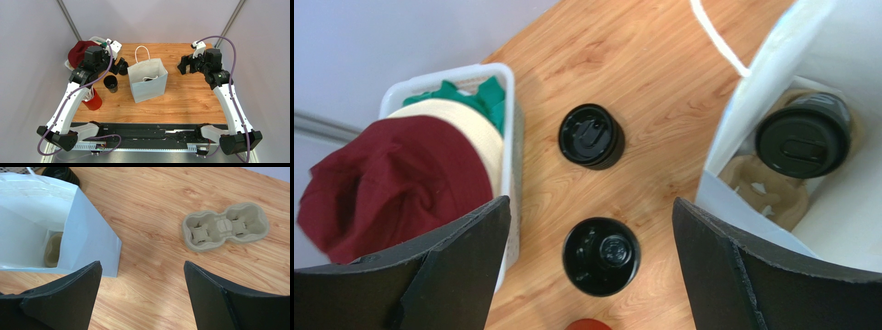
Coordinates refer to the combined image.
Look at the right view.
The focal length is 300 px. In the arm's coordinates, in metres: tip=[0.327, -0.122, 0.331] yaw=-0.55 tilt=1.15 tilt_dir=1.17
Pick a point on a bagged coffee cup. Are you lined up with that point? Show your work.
Bagged coffee cup: pixel (803, 142)
Going straight down, the gripper lands at: (657, 231)
Offset right in the picture ≈ 0.161 m
Offset up in the picture ≈ 0.081 m
Picture right, in the arm's axes = (cos(yaw), sin(yaw)) = (cos(-0.55), sin(-0.55)) = (0.853, -0.523)
Picture up, in the arm's axes = (-sin(yaw), cos(yaw)) = (0.523, 0.853)
Move = offset right * picture right + offset up * picture up = 0.161 * (0.853, -0.523) + 0.081 * (0.523, 0.853) = (0.180, -0.015) m
Target = tip + move = (0.327, -0.122) + (0.180, -0.015) = (0.507, -0.137) m
Length of the move = sqrt(0.180^2 + (-0.015)^2) = 0.181 m
Lined up (within 0.02 m)? 0.181 >= 0.02, so no
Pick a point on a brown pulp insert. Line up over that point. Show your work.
Brown pulp insert: pixel (763, 195)
Going straight down, the gripper lands at: (657, 231)
Offset right in the picture ≈ 0.140 m
Offset up in the picture ≈ 0.043 m
Picture right, in the arm's axes = (cos(yaw), sin(yaw)) = (cos(-0.55), sin(-0.55)) = (0.853, -0.523)
Picture up, in the arm's axes = (-sin(yaw), cos(yaw)) = (0.523, 0.853)
Move = offset right * picture right + offset up * picture up = 0.140 * (0.853, -0.523) + 0.043 * (0.523, 0.853) = (0.142, -0.037) m
Target = tip + move = (0.327, -0.122) + (0.142, -0.037) = (0.469, -0.159) m
Length of the move = sqrt(0.142^2 + (-0.037)^2) = 0.147 m
Lined up already (within 0.02 m)? 0.147 >= 0.02, so no
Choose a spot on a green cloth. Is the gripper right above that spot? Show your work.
Green cloth: pixel (484, 99)
Going straight down, the gripper lands at: (657, 231)
Offset right in the picture ≈ -0.225 m
Offset up in the picture ≈ 0.183 m
Picture right, in the arm's axes = (cos(yaw), sin(yaw)) = (cos(-0.55), sin(-0.55)) = (0.853, -0.523)
Picture up, in the arm's axes = (-sin(yaw), cos(yaw)) = (0.523, 0.853)
Move = offset right * picture right + offset up * picture up = -0.225 * (0.853, -0.523) + 0.183 * (0.523, 0.853) = (-0.096, 0.274) m
Target = tip + move = (0.327, -0.122) + (-0.096, 0.274) = (0.231, 0.152) m
Length of the move = sqrt((-0.096)^2 + 0.274^2) = 0.290 m
Lined up (within 0.02 m)? 0.290 >= 0.02, so no
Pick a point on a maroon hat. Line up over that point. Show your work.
Maroon hat: pixel (397, 178)
Going straight down, the gripper lands at: (657, 231)
Offset right in the picture ≈ -0.259 m
Offset up in the picture ≈ 0.049 m
Picture right, in the arm's axes = (cos(yaw), sin(yaw)) = (cos(-0.55), sin(-0.55)) = (0.853, -0.523)
Picture up, in the arm's axes = (-sin(yaw), cos(yaw)) = (0.523, 0.853)
Move = offset right * picture right + offset up * picture up = -0.259 * (0.853, -0.523) + 0.049 * (0.523, 0.853) = (-0.195, 0.177) m
Target = tip + move = (0.327, -0.122) + (-0.195, 0.177) = (0.132, 0.055) m
Length of the move = sqrt((-0.195)^2 + 0.177^2) = 0.263 m
Lined up already (within 0.02 m)? 0.263 >= 0.02, so no
